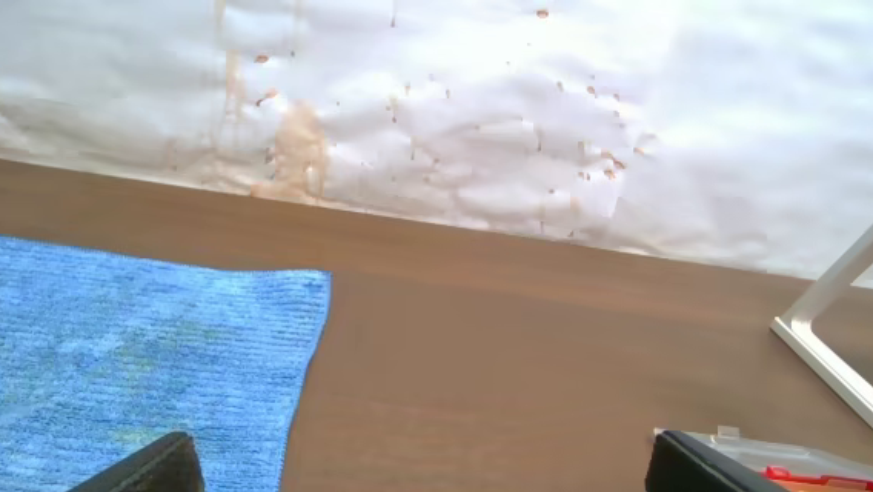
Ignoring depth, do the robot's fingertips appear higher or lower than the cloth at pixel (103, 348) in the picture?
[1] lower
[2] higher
[1] lower
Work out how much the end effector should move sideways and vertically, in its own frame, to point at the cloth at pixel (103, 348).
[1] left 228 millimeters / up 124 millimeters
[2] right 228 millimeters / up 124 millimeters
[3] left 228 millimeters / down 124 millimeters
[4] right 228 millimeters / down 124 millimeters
[3] left 228 millimeters / down 124 millimeters
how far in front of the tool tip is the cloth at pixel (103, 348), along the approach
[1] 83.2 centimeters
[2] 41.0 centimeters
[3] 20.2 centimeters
[3] 20.2 centimeters
